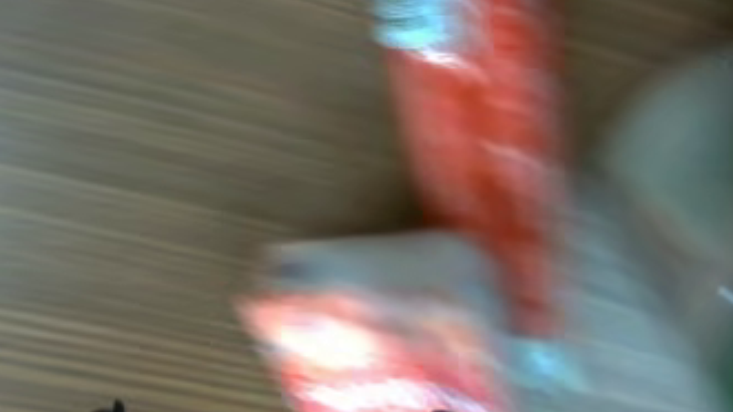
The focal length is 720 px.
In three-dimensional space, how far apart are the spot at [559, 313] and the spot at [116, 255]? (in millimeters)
120 mm

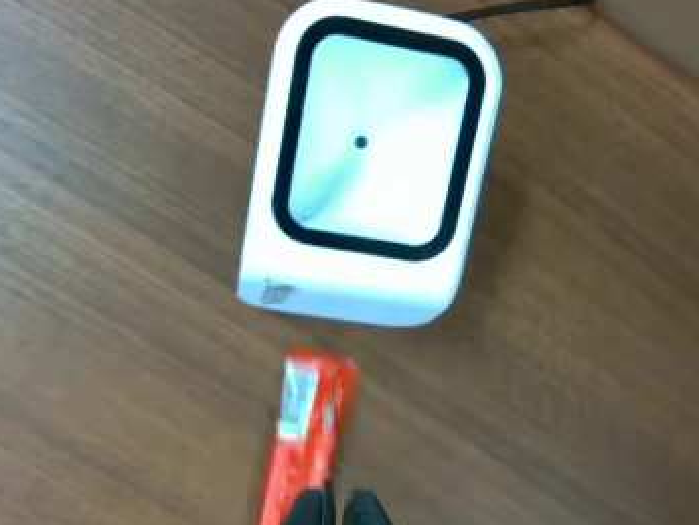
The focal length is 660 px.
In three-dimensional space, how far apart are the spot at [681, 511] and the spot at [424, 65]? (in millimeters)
262 mm

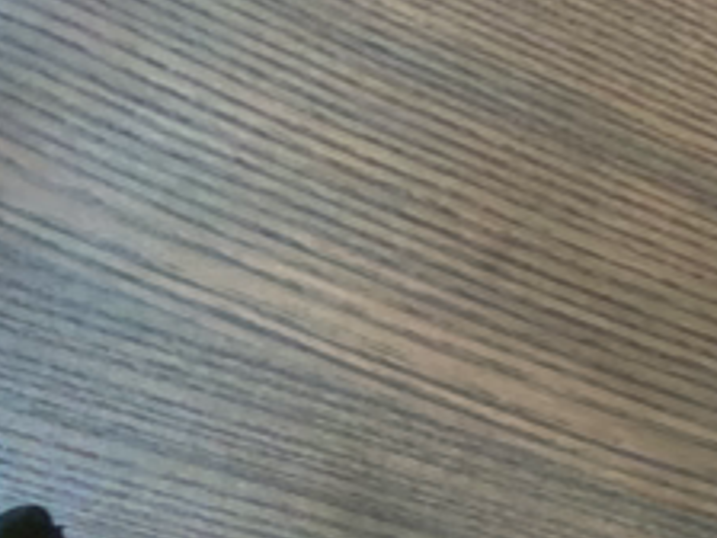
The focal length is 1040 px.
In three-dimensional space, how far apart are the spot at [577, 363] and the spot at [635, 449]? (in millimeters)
18 mm

